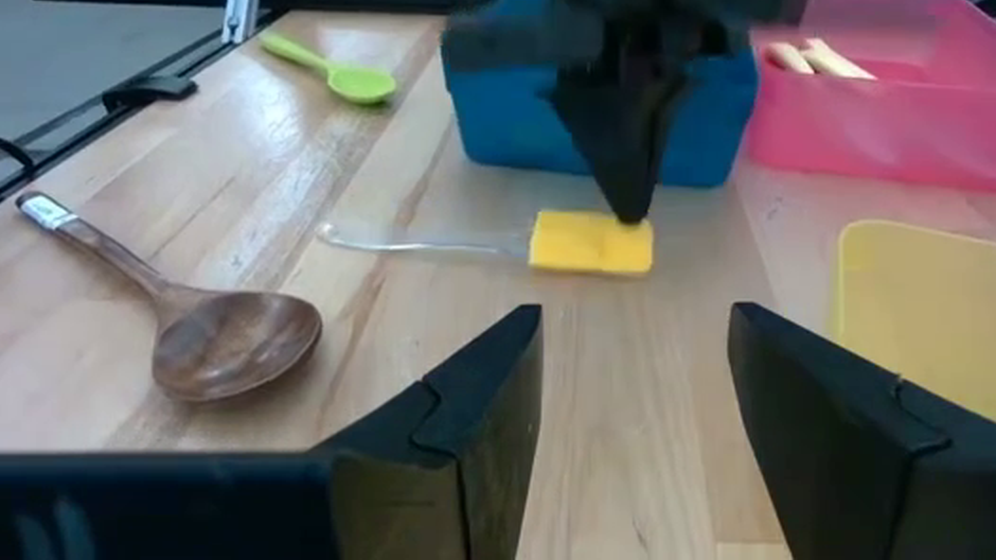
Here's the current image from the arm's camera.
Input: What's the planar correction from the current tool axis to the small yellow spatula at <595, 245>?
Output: Left: 2 mm; down: 65 mm.
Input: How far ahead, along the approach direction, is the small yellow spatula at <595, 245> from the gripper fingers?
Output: 197 mm.
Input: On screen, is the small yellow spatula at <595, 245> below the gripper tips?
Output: No.
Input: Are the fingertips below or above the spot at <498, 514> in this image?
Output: Above.
